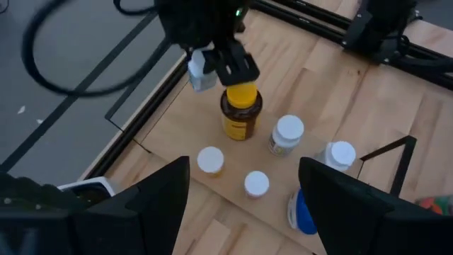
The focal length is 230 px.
Seen from the camera, does reaching the white cap at (209, 159) from its right put the hand between the white-capped bottle at (337, 156) and the white cap at (209, 159)? Return JSON.
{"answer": "yes"}
Between the white-capped bottle at (337, 156) and the white cap at (209, 159), which would max() with key set to pixel x return, the white-capped bottle at (337, 156) or the white cap at (209, 159)? Return JSON.
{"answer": "the white-capped bottle"}
